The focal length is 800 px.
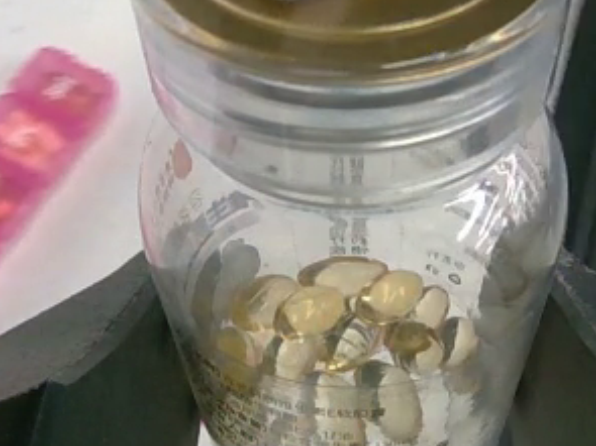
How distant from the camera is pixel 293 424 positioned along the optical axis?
3.90 inches

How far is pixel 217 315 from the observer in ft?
0.306

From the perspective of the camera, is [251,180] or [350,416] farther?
[350,416]

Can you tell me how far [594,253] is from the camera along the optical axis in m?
0.377

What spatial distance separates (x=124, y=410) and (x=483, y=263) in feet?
0.143

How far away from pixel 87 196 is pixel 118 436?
0.277 meters

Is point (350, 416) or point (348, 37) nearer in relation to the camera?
point (348, 37)

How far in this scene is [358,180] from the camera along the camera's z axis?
71 millimetres

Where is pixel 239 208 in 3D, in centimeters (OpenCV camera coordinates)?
(-0.6, -0.2, 8.2)

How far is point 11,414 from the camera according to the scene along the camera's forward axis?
0.066m

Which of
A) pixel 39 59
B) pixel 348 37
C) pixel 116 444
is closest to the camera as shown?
pixel 348 37

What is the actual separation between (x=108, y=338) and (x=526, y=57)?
0.055 m

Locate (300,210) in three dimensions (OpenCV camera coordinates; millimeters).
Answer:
(0, -1, 78)

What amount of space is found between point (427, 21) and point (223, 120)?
1.9cm

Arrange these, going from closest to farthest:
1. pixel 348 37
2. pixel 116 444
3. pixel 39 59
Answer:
pixel 348 37, pixel 116 444, pixel 39 59

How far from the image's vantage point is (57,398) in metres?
0.075

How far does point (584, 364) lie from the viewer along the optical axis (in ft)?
0.284

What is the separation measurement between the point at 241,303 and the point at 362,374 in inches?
0.62

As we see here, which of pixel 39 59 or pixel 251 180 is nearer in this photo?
pixel 251 180

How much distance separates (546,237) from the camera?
9.3cm

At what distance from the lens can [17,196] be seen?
0.335m

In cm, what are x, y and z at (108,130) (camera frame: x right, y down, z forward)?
(-8.6, -4.3, 37.0)
